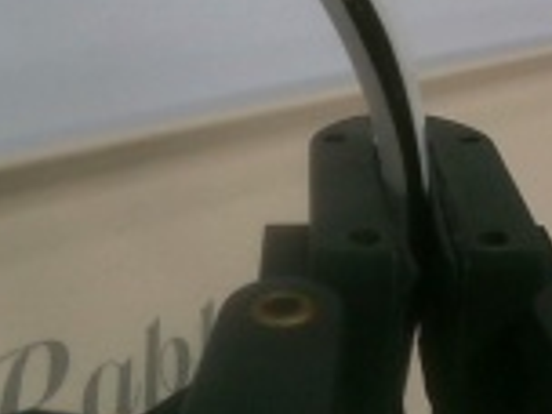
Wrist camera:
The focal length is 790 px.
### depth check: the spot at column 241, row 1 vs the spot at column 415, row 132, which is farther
the spot at column 241, row 1

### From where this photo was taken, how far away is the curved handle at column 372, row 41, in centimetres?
about 8.5 centimeters

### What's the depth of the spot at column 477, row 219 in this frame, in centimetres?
about 8.2 centimeters

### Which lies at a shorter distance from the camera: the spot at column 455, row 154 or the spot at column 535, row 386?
the spot at column 535, row 386

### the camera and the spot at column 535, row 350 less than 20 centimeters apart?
yep

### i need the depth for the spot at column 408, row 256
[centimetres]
about 8.7 centimeters

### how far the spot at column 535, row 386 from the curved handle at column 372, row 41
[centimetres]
about 3.9 centimeters

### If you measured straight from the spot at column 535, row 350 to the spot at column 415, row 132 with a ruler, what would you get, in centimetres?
about 2.9 centimeters

